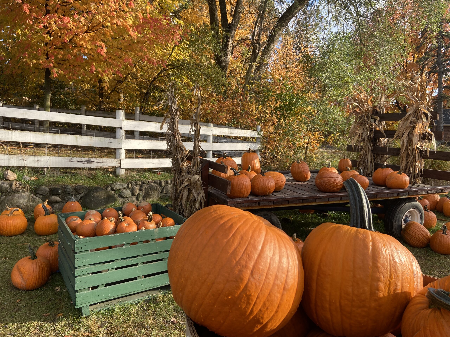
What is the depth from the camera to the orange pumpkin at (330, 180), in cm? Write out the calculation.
Edges: (314, 181), (343, 181)
Physical size parallel to the image plane ≈ 38.6 cm
Size in the image = 343 − 314 = 29 px
Focal length ≈ 290 px
Distance = focal length × physical size / size in the image = 290 × 38.6 / 29 = 386.0 cm
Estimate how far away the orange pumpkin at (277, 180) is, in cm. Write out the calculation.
Edges: (265, 175), (284, 175)
Physical size parallel to the image plane ≈ 25.3 cm
Size in the image = 284 − 265 = 19 px
Distance = focal length × physical size / size in the image = 290 × 25.3 / 19 = 386.2 cm
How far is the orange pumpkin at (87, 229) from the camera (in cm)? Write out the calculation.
Edges: (76, 228), (95, 228)
Physical size parallel to the image plane ≈ 20.6 cm
Size in the image = 95 − 76 = 19 px
Distance = focal length × physical size / size in the image = 290 × 20.6 / 19 = 314.4 cm
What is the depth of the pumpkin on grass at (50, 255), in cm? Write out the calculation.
Edges: (51, 240), (51, 272)
Physical size parallel to the image plane ≈ 39.2 cm
Size in the image = 272 − 240 = 32 px
Distance = focal length × physical size / size in the image = 290 × 39.2 / 32 = 355.2 cm
